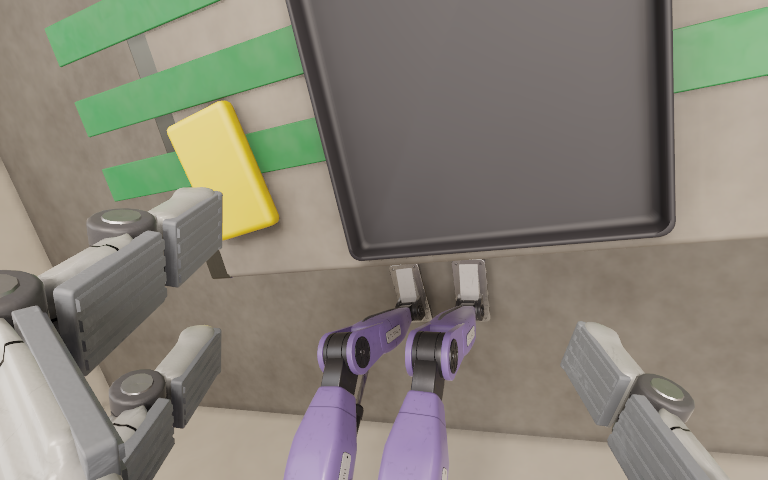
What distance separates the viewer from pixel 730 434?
1153 mm

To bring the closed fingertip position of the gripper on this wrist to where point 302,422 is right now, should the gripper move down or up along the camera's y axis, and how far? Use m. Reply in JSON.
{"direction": "down", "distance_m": 0.325}

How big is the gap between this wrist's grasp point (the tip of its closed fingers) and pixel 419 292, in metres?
1.175

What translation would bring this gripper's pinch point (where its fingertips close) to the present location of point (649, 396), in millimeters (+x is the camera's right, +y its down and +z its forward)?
(70, 16, -35)

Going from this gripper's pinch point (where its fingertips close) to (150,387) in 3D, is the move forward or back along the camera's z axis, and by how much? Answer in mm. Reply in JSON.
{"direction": "back", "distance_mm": 28}

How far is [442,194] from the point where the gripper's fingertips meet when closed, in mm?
252

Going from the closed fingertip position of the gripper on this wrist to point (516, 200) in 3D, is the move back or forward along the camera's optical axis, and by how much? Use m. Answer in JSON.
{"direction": "forward", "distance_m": 0.216}

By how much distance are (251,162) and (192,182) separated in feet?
0.269

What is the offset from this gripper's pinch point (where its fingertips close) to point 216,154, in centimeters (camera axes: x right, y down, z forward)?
(-18.5, -12.0, 29.0)

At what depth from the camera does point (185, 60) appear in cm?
44.1

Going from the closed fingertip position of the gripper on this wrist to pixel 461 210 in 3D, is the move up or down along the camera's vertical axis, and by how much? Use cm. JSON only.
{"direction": "up", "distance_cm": 5.6}

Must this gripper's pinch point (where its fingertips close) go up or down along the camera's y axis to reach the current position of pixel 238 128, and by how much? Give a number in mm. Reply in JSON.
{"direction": "up", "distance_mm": 145}

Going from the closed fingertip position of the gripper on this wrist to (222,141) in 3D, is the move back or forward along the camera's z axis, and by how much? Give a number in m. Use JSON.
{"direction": "forward", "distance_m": 0.282}

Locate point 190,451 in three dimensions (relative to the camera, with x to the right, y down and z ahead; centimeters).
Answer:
(-78.5, 85.9, 167.2)

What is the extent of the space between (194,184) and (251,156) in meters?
0.081

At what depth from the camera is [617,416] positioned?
130 millimetres

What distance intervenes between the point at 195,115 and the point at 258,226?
133 mm

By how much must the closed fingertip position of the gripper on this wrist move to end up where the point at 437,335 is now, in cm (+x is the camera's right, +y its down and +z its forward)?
(10.1, 16.1, 66.4)

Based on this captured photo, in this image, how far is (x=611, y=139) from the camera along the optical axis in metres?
0.326

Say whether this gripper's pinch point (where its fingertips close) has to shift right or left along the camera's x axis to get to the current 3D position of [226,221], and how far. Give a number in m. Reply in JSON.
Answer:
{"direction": "left", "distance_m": 0.184}
